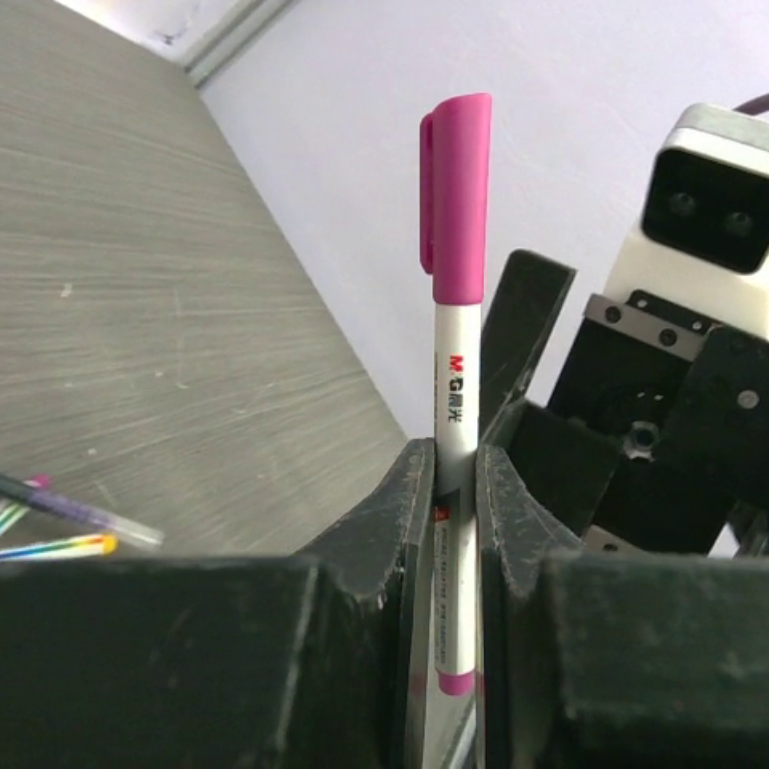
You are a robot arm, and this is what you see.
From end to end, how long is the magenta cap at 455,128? Approx. 4.0 cm
